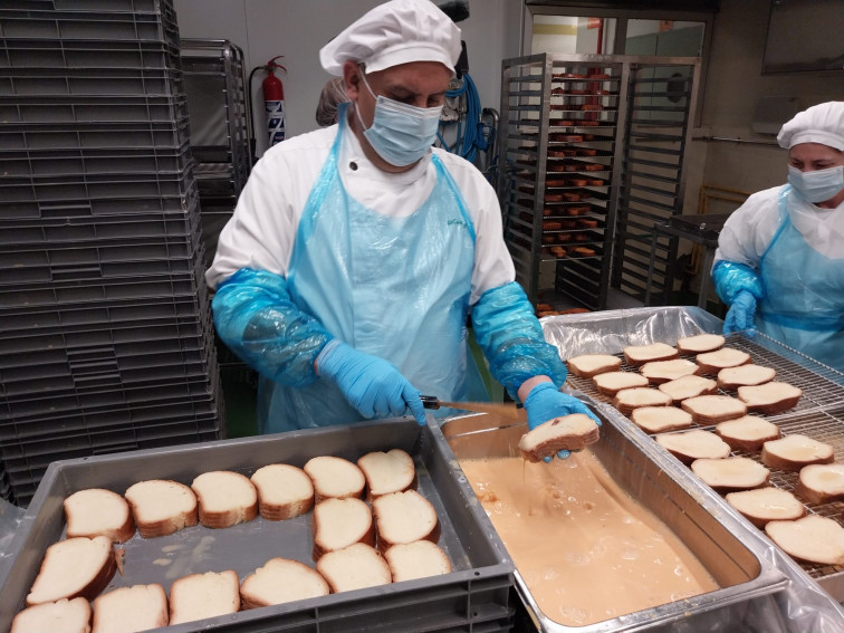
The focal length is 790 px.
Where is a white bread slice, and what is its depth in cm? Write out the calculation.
Position in the image: (281, 584)
Edge pixels: (240, 590), (324, 578)
Size in pixels = sqrt((324 - 240)^2 + (590 - 578)^2) = 85 px
Physical size: about 12.0 cm
Distance = focal length * physical size / size in pixels = 790 * 12.0 / 85 = 111.5 cm
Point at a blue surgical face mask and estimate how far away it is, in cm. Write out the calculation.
Position in the image: (400, 130)
Edge pixels: (355, 106), (432, 144)
Size in pixels = sqrt((432 - 355)^2 + (144 - 106)^2) = 86 px
Physical size: about 16.4 cm
Distance = focal length * physical size / size in pixels = 790 * 16.4 / 86 = 150.7 cm
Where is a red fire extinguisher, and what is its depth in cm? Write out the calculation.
Position in the image: (274, 102)
Edge pixels: (272, 58), (275, 143)
Size in pixels = sqrt((275 - 272)^2 + (143 - 58)^2) = 85 px
Physical size: about 39.9 cm
Distance = focal length * physical size / size in pixels = 790 * 39.9 / 85 = 370.8 cm
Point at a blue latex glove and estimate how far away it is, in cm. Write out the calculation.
Position in the image: (370, 382)
Edge pixels: (320, 352), (424, 416)
Size in pixels = sqrt((424 - 320)^2 + (416 - 352)^2) = 122 px
Physical size: about 21.2 cm
Distance = focal length * physical size / size in pixels = 790 * 21.2 / 122 = 137.3 cm
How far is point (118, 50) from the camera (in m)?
1.667
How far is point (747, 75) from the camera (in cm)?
422.4
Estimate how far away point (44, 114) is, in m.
1.669
